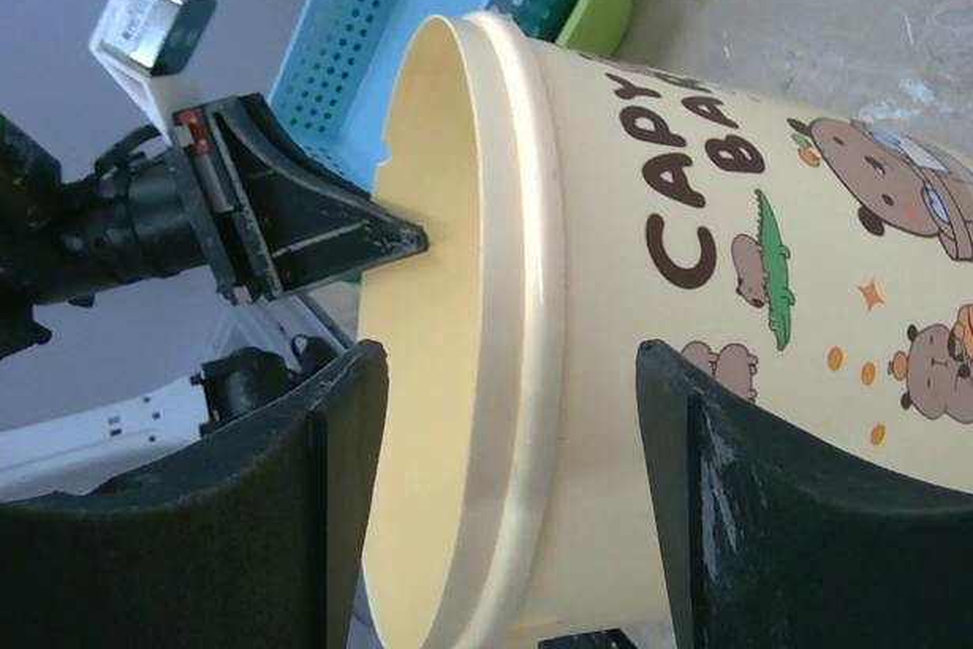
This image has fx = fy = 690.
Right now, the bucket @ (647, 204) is 6 centimeters from the gripper tips.
